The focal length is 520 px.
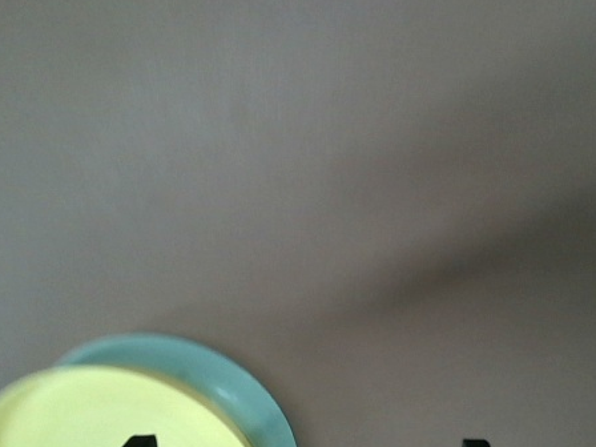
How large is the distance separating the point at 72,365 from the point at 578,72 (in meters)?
0.337

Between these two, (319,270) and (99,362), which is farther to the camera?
(99,362)

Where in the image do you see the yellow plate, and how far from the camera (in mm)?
(80,434), 322 mm

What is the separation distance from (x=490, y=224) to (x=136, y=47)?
211 mm

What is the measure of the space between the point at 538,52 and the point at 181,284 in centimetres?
23.1

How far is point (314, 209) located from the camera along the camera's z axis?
287 mm

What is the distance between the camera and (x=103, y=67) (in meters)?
0.292

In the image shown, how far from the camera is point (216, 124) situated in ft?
0.944

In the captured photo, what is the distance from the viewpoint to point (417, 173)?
0.274 m

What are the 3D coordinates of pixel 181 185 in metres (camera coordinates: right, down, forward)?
(-0.064, -0.021, 0.298)

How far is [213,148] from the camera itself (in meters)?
0.290

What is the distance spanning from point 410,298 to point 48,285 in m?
0.218

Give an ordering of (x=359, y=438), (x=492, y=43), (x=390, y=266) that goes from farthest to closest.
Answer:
1. (x=359, y=438)
2. (x=390, y=266)
3. (x=492, y=43)

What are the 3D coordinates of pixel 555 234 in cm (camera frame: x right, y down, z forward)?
(13.9, 0.6, 26.6)

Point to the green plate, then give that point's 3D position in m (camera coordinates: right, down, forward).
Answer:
(264,414), at (-0.021, 0.117, 0.311)

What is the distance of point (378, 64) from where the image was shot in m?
0.267

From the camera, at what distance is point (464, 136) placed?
266 mm

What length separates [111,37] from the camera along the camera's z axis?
28.9cm

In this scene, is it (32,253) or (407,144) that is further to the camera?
(32,253)
